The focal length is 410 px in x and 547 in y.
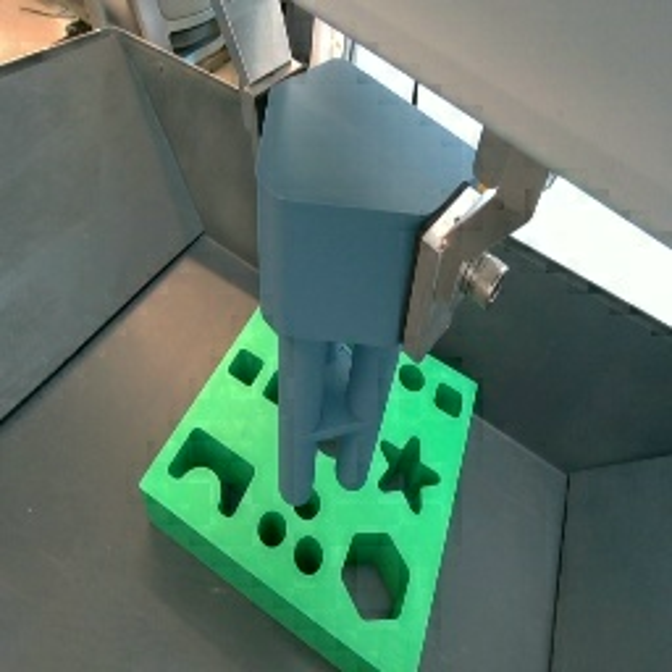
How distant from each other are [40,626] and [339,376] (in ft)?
0.93

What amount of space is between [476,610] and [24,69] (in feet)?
1.96

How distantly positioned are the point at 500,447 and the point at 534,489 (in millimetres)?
45

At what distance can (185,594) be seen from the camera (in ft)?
1.08

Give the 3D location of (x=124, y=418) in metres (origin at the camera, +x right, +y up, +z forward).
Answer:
(-0.200, -0.061, 0.399)

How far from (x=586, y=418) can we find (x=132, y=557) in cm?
43.9

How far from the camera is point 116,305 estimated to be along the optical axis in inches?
18.08

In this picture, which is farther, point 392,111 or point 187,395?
point 187,395

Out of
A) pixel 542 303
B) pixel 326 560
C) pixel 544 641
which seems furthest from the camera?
pixel 542 303

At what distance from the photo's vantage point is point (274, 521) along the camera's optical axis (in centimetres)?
33.0

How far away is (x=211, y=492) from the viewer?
323mm

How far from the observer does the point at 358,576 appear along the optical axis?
350mm

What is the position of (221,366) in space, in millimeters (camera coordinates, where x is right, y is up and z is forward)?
(-101, -21, 387)

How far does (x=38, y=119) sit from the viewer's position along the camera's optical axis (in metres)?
0.43

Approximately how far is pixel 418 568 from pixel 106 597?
245 millimetres

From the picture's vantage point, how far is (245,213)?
520mm

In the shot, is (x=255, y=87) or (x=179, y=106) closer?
(x=255, y=87)

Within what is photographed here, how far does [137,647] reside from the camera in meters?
0.30

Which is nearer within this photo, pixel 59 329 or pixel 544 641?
pixel 544 641

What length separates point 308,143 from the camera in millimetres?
120

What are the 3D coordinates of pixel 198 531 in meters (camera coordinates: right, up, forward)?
(-0.098, -0.110, 0.306)

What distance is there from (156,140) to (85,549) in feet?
1.22

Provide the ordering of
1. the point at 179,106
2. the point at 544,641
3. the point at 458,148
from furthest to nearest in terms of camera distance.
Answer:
the point at 179,106, the point at 544,641, the point at 458,148
